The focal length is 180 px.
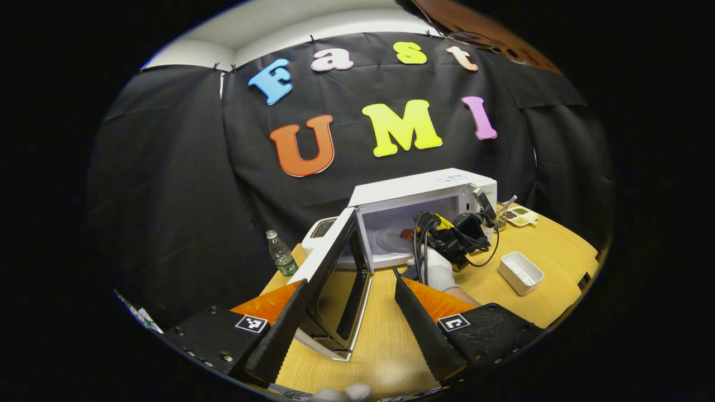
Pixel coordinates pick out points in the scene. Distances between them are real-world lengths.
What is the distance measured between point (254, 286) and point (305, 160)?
72.9cm

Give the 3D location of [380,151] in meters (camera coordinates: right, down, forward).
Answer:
(0.109, -0.269, 0.769)

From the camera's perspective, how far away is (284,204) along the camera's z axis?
77.0cm

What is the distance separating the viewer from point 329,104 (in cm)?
70.7

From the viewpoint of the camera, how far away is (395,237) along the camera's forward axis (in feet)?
1.92

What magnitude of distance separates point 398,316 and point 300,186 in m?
0.68

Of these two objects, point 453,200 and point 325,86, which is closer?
point 453,200

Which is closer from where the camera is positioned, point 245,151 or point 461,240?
point 461,240

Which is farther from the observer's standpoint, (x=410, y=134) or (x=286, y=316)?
(x=410, y=134)

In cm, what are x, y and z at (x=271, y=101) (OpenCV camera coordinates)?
(-41.7, -57.1, 67.0)

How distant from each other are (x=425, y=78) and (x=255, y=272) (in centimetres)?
140.7

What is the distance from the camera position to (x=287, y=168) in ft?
2.44

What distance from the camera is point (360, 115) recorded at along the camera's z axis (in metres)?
0.73

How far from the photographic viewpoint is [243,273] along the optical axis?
64.9cm

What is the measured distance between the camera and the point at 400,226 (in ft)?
2.08

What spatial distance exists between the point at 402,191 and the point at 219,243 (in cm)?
74.6

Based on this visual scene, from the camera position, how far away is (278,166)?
2.418 feet

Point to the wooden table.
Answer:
[380, 346]
